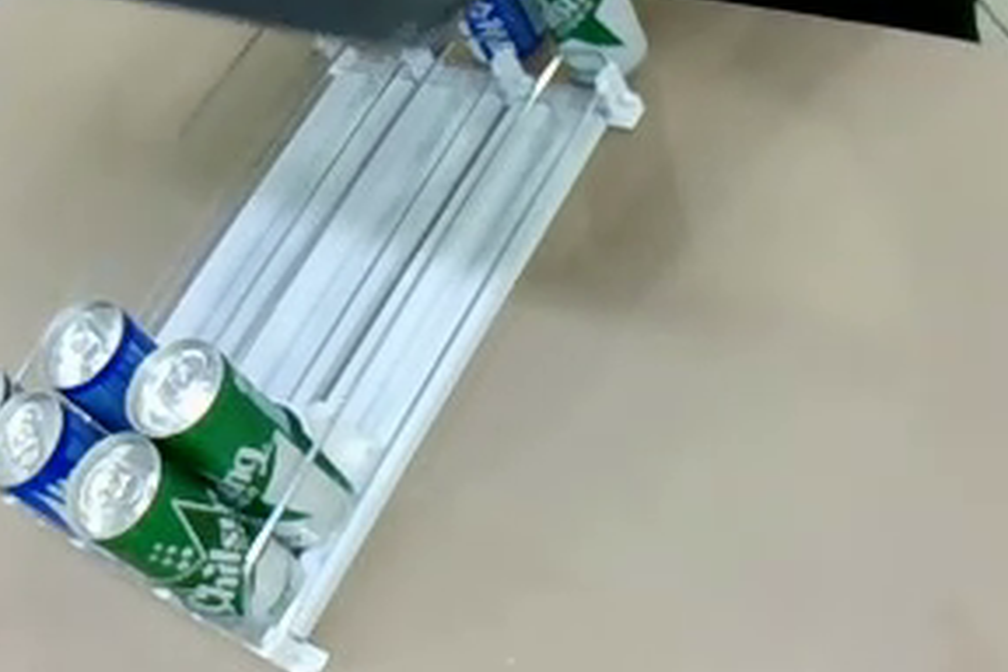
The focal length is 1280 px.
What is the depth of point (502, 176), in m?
0.748
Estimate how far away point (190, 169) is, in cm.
87.1
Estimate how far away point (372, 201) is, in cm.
77.6
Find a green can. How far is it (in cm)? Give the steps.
Location: (239, 439)
Opposite edges: (210, 481), (272, 405)
Apparent span = √((272 − 210)² + (481 − 405)²) = 98 px
Real span ≈ 4.6 cm
Depth = focal length × real span / apparent span = 1280 × 4.6 / 98 = 60.1 cm
